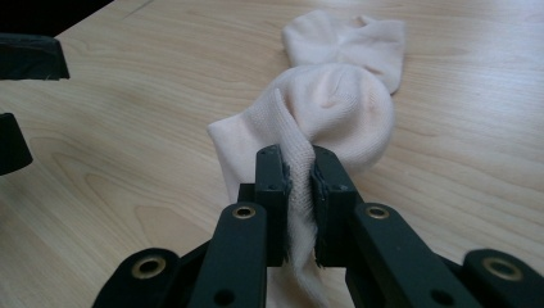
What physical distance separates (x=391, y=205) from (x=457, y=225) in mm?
31

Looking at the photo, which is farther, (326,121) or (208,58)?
(208,58)

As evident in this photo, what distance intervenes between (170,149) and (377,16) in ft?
0.75

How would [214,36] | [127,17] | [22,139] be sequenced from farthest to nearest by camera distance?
[127,17] > [214,36] > [22,139]

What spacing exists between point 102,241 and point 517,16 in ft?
1.17

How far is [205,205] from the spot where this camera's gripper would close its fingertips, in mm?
81

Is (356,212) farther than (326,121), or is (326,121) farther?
(326,121)

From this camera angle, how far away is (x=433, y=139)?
0.563 feet

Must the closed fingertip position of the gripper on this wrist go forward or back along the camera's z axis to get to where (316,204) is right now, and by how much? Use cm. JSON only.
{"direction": "back", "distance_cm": 2.9}

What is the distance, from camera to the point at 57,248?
0.560ft

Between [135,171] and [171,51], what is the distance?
15.4 centimetres

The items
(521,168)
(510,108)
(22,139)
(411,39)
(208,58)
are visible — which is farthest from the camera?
(208,58)

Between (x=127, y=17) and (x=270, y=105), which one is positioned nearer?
(x=270, y=105)

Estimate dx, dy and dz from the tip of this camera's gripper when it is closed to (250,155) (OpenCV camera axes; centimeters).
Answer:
(-1.7, -0.6, 0.5)

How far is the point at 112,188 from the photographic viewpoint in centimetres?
19.3

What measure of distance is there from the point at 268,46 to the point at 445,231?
0.694 ft

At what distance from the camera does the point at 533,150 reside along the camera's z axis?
15.5 centimetres

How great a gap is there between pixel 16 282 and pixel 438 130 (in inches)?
10.60

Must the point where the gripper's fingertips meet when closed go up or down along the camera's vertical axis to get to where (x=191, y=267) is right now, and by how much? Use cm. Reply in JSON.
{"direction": "down", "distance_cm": 1.9}

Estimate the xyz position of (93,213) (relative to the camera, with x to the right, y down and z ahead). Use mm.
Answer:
(-117, 40, 182)

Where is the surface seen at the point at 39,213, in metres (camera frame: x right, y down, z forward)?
(-0.159, 0.041, 0.190)

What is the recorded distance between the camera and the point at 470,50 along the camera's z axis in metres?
0.21

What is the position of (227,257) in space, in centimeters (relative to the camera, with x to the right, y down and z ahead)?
(-0.9, 2.1, 5.6)

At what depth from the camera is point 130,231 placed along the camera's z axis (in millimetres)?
169

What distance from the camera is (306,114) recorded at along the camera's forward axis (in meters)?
0.11

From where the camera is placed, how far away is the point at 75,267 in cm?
16.1

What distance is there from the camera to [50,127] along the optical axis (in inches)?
9.80
